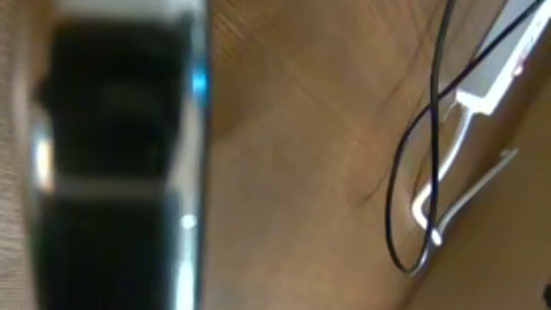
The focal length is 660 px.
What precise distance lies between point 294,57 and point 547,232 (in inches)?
27.12

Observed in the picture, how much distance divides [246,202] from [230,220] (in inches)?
0.52

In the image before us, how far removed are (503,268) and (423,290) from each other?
0.106m

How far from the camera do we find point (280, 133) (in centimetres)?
33.5

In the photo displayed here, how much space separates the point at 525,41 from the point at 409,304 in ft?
1.562

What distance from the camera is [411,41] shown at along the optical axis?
0.428 meters

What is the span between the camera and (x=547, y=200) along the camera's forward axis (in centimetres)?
90.5

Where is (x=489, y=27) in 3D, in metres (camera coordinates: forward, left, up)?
(0.566, -0.164, 0.099)

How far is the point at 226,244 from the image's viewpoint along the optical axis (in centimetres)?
34.1

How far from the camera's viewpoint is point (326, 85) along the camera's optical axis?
0.354 metres

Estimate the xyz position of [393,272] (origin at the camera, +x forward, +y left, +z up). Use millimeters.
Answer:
(743, -125, -130)

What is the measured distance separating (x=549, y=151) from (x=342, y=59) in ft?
2.116

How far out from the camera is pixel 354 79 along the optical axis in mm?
382

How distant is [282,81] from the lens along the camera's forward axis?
31.0cm

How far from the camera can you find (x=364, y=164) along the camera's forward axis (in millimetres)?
472

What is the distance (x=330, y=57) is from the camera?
0.340 metres

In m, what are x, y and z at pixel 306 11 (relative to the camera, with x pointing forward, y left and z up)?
(0.298, -0.012, 0.062)
